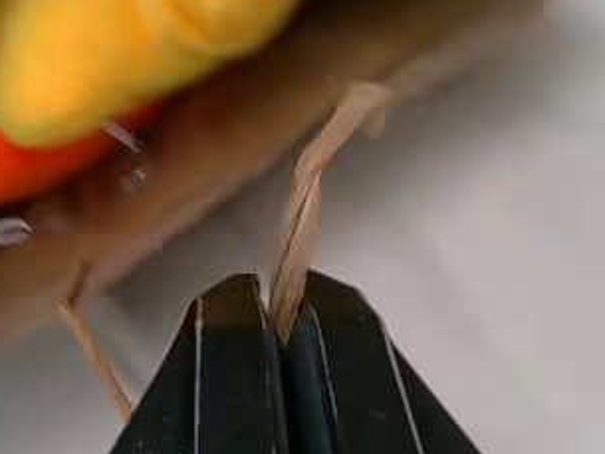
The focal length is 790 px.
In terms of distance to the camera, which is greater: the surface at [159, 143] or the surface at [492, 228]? The surface at [159, 143] is further.
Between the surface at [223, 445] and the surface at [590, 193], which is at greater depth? I'd go with the surface at [590, 193].
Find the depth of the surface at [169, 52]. Estimated at 158 mm.
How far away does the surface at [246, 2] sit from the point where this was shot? Roughly 151 mm from the viewpoint.
